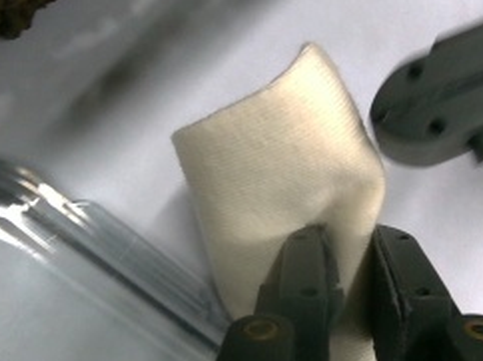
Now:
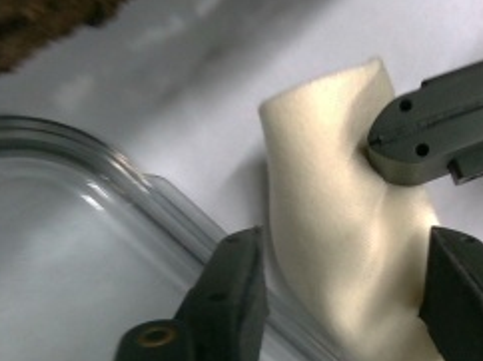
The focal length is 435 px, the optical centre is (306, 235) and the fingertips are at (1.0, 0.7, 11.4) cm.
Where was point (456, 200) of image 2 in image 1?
[450, 195]
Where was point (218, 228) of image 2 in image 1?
[158, 252]
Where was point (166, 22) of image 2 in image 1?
[97, 27]
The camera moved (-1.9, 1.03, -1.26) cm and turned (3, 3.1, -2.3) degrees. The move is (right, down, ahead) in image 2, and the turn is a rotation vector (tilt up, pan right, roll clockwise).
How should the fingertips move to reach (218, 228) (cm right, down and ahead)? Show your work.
Match in image 1: (158, 252)
Lens distortion: small
With the camera's turn undone = (158, 252) rotated by (-3, -3.1, 2.3) degrees = (130, 269)
Shift in x = 130 - 218 = -88 px
Pixels from centre = 130 - 306 = -176 px
Depth = (focal length * move right - pixels from centre * move ahead) / shift = (435 * (-1.9) - (-176) * (-1.26)) / (-88) = (-826.5 - 221.76) / (-88) = -1048.26 / (-88) = 11.9 cm
Right of the camera = (x - centre x) * depth / focal length = (218 - 306) * 11.9 / 435 = -2.4 cm
Down from the camera = (y - centre y) * depth / focal length = (228 - 235) * 11.9 / 435 = -0.2 cm
From the fingertips = (right, down, depth) - fingertips = (-2.4, -0.2, 11.9) - (1.0, 0.7, 11.4) = (-3.4, -0.9, 0.5) cm
Between the fingers? maybe
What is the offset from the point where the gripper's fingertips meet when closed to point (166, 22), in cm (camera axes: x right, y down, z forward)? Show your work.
Match in image 1: (97, 27)
Lens distortion: small
With the camera's turn undone = (97, 27) rotated by (-3, -3.1, 2.3) degrees = (81, 41)
Shift in x = 81 - 166 = -85 px
Pixels from centre = 81 - 306 = -225 px
Depth = (focal length * move right - pixels from centre * move ahead) / shift = (435 * (-1.9) - (-225) * (-1.26)) / (-85) = (-826.5 - 283.5) / (-85) = -1110 / (-85) = 13.1 cm
Right of the camera = (x - centre x) * depth / focal length = (166 - 306) * 13.1 / 435 = -4.2 cm
Down from the camera = (y - centre y) * depth / focal length = (22 - 235) * 13.1 / 435 = -6.4 cm
From the fingertips = (right, down, depth) - fingertips = (-4.2, -6.4, 13.1) - (1.0, 0.7, 11.4) = (-5.2, -7.1, 1.7) cm
Between the fingers? no
